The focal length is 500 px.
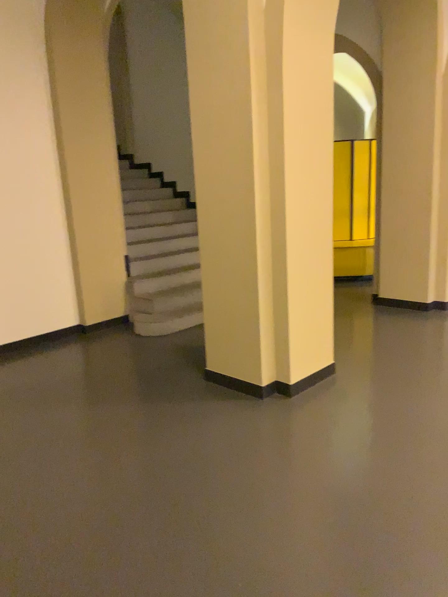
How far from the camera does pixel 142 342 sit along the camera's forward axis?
4.68m

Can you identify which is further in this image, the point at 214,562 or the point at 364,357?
the point at 364,357

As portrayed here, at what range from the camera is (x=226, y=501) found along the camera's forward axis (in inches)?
88.4

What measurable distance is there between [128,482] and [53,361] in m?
2.11

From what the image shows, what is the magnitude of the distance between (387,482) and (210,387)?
59.6 inches

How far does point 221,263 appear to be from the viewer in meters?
3.32

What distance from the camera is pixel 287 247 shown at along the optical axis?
321cm

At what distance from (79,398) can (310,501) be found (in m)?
1.87

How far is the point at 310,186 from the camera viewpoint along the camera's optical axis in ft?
10.7

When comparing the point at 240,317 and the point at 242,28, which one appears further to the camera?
the point at 240,317

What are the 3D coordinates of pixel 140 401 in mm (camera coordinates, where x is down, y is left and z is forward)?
(741, 563, 3367)

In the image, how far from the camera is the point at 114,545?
2004mm

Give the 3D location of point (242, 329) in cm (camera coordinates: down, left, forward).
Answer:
(25, -13, 333)

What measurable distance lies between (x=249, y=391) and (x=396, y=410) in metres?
0.95

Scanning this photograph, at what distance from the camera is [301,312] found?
11.0 ft

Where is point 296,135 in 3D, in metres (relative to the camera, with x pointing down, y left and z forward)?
(-0.99, -0.46, 3.13)

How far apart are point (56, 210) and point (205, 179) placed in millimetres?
2154

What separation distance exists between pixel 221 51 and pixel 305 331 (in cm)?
187

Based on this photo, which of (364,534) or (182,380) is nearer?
(364,534)

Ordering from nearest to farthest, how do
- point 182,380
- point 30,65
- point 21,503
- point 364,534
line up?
point 364,534, point 21,503, point 182,380, point 30,65

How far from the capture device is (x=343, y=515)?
2.11 meters

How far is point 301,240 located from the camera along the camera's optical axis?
10.8 ft

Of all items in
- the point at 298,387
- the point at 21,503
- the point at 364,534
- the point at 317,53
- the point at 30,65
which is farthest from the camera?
the point at 30,65
